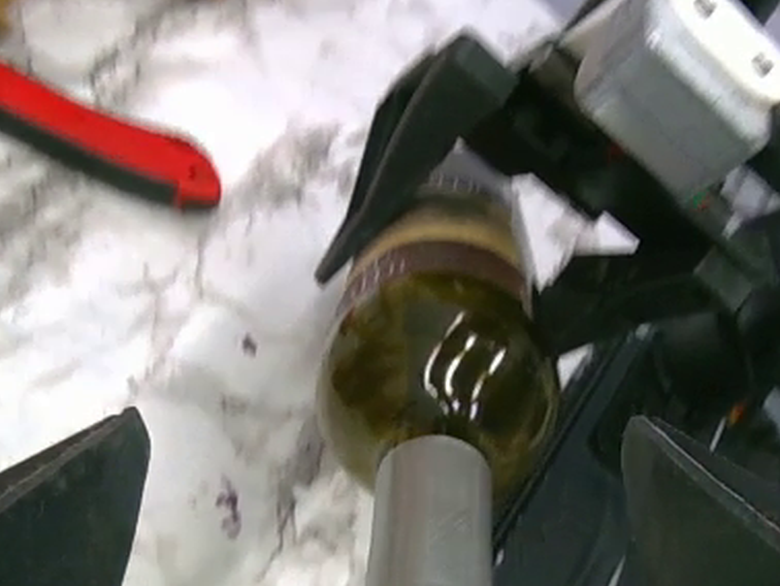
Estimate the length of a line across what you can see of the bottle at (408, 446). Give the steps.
Physical size ≈ 6.2 cm
Opposite edges: (322, 428), (530, 472)
Size in the image = sqrt((530 - 322)^2 + (472 - 428)^2) = 213 px
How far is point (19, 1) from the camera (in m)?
0.427
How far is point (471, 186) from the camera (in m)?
0.311
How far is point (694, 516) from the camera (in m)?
0.113
